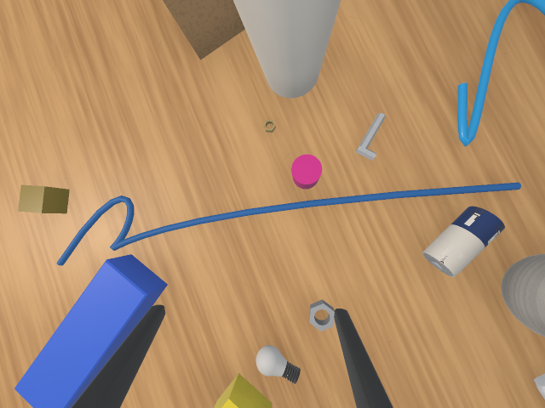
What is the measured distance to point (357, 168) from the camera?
21.2cm

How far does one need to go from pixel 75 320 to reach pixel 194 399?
0.12 meters

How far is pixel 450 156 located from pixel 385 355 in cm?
17.1

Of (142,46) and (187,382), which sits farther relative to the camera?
(142,46)

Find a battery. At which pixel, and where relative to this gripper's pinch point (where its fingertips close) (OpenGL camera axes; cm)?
[463, 240], offset (14.7, 2.2, -6.4)

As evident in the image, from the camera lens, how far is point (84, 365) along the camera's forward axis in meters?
0.20

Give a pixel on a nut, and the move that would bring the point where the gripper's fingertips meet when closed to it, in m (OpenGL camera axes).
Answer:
(324, 322), offset (0.053, -0.048, -0.091)

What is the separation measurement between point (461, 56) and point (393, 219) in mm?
149

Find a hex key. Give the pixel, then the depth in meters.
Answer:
(370, 137), 0.206 meters

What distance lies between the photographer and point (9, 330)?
24.0 centimetres

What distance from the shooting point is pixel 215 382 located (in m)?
0.21

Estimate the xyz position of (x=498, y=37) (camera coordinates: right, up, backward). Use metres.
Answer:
(0.182, 0.134, -0.199)

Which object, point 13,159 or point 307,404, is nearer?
point 307,404

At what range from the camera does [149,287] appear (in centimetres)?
20.3

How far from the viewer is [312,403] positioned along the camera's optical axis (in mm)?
205

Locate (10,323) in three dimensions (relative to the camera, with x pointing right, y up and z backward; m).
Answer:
(-0.254, -0.116, -0.240)

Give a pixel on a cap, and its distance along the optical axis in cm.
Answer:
[306, 171], 18.6 cm

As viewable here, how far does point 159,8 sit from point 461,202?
1.075 feet

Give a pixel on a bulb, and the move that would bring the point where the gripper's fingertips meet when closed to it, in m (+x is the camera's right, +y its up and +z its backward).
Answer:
[276, 364], offset (0.013, -0.076, -0.080)

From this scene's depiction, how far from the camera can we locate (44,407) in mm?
197

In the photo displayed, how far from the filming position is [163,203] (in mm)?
230

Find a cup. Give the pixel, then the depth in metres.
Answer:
(289, 40), 0.139 metres
